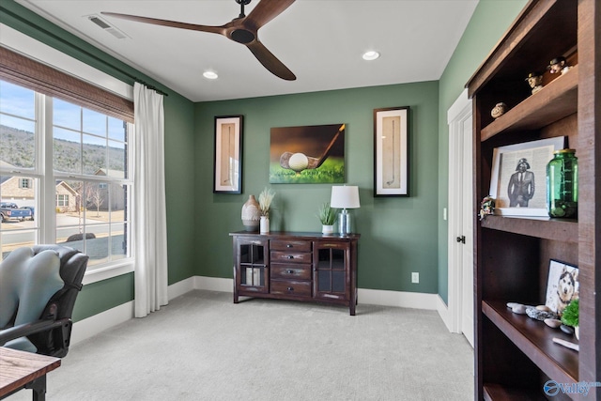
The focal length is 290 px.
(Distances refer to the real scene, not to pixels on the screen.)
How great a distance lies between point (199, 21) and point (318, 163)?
2.05 meters

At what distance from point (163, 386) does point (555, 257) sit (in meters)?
2.33

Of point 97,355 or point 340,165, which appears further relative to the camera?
point 340,165

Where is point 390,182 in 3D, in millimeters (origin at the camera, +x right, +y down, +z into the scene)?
(1098, -219, 3586)

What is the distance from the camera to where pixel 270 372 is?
2.15 m

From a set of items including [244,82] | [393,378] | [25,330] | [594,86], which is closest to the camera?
[594,86]

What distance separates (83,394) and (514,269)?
2581 millimetres

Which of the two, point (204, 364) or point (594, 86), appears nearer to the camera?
point (594, 86)

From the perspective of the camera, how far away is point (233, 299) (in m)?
3.77

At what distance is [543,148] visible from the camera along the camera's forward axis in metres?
1.08

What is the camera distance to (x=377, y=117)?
11.9ft

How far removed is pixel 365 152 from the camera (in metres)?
3.70

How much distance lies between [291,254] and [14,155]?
8.52 feet

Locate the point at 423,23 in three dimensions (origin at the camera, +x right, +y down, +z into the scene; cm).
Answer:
(99, -141, 234)

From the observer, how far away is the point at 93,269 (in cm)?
283

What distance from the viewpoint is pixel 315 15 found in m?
2.26

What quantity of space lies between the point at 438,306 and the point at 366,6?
10.2ft

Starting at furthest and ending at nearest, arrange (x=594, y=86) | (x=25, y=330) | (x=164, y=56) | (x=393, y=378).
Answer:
(x=164, y=56) > (x=393, y=378) > (x=25, y=330) > (x=594, y=86)

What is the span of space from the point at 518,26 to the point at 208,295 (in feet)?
13.3

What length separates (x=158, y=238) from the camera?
11.3 feet

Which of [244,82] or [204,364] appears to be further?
[244,82]

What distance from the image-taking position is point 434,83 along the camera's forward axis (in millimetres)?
3473

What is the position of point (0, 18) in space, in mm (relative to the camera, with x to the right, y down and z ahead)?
(-2093, -1271, 2043)
